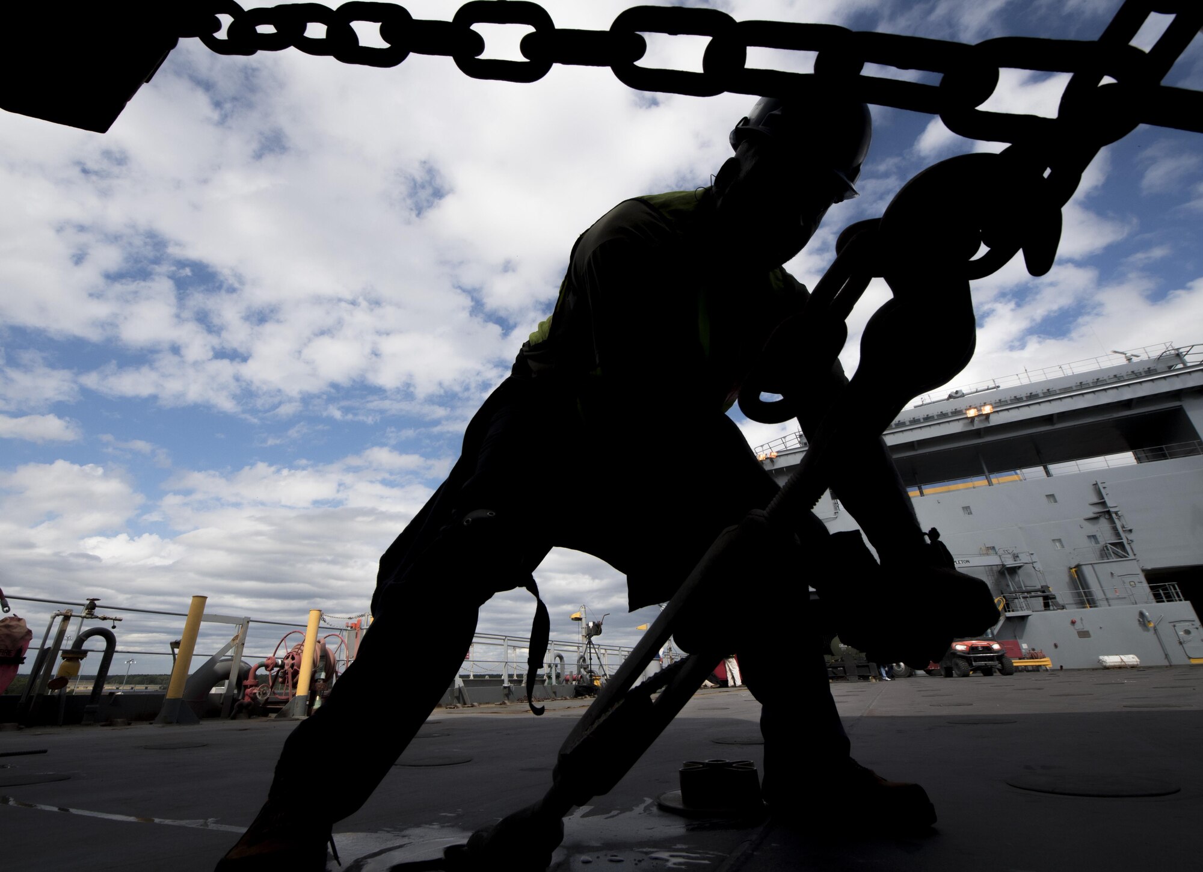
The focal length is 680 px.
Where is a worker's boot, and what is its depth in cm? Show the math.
Pixel: (848, 796)
Endpoints: (763, 792), (933, 806)
Apparent size = sqrt((933 - 763)^2 + (806 - 792)^2) = 171 px
True size ≈ 31.1 cm
Depth = focal length * true size / apparent size = 680 * 31.1 / 171 = 123.7 cm
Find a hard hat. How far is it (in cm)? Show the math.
Pixel: (814, 132)
Endpoints: (748, 114), (867, 148)
Apparent size = sqrt((867 - 748)^2 + (148 - 114)^2) = 124 px
True size ≈ 23.0 cm
Depth = focal length * true size / apparent size = 680 * 23.0 / 124 = 126.1 cm
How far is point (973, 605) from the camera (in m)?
1.00
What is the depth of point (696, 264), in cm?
131.2
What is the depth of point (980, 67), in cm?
84.9
